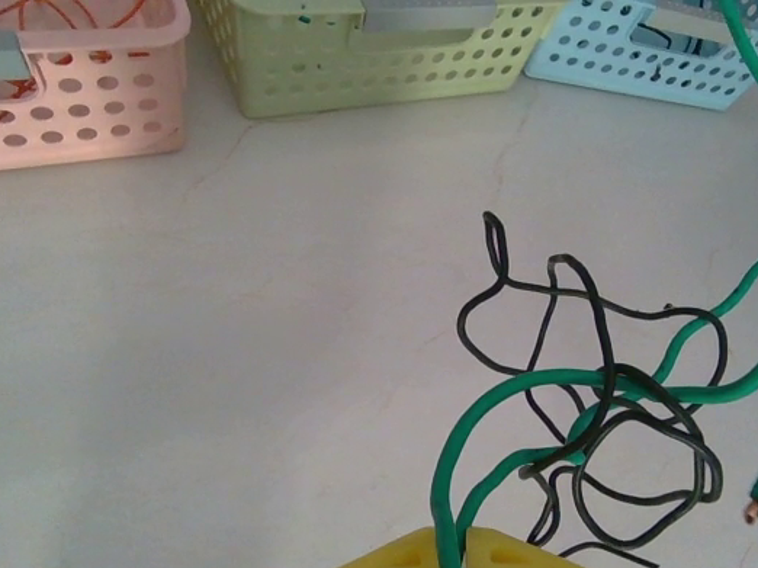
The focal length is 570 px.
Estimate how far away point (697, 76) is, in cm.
43.8
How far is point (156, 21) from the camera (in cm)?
30.5
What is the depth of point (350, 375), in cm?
28.9
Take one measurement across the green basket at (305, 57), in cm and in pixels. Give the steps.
Real span ≈ 19.3 cm
Opposite edges: (222, 58), (526, 58)
Span in pixels = 526 - 222 = 304 px
